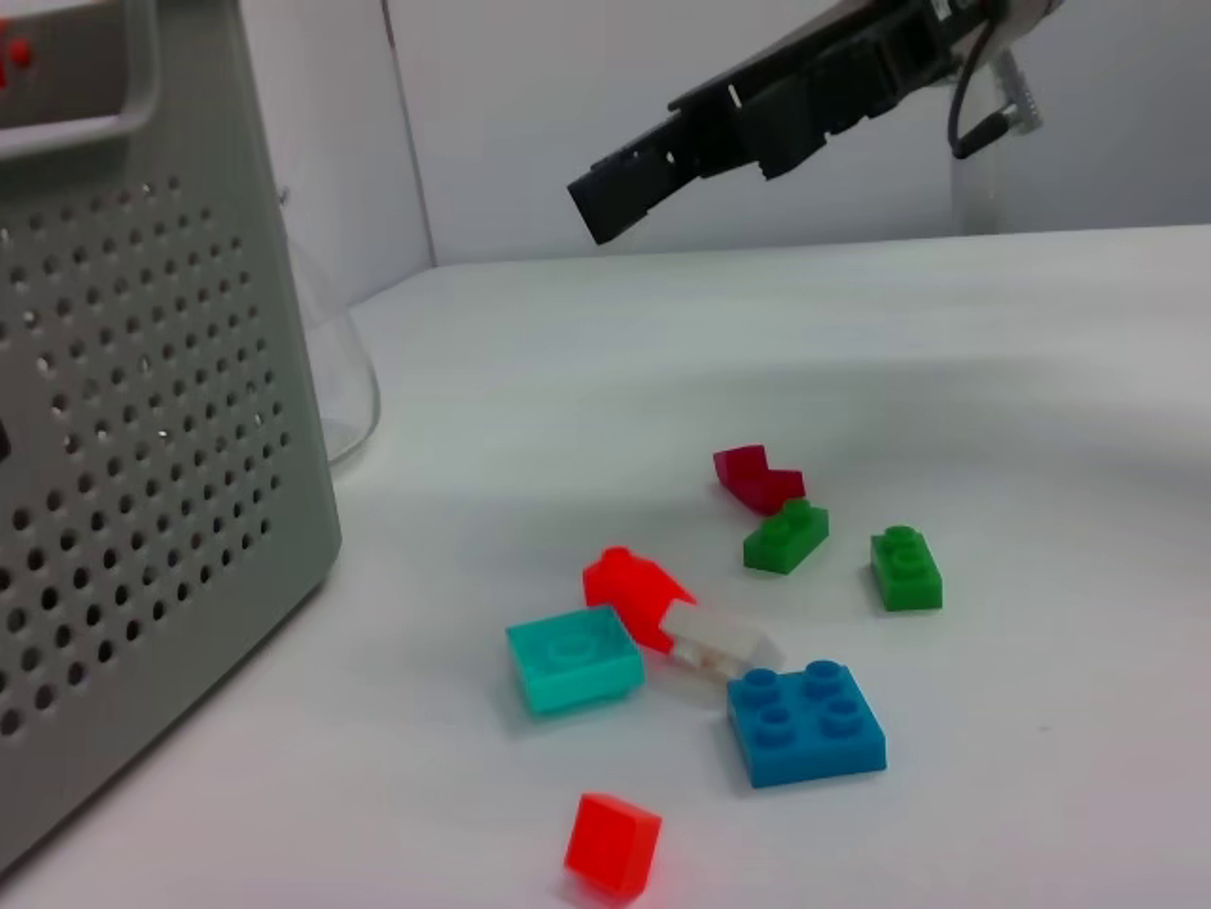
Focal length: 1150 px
> Before I do anything, I need to know how wide the green block near (788, 538) is. Report lengths in cm.
approx. 1.6 cm
> Could you figure out which of the dark red block near (742, 468) and the green block near (788, 538) is farther away?
the dark red block
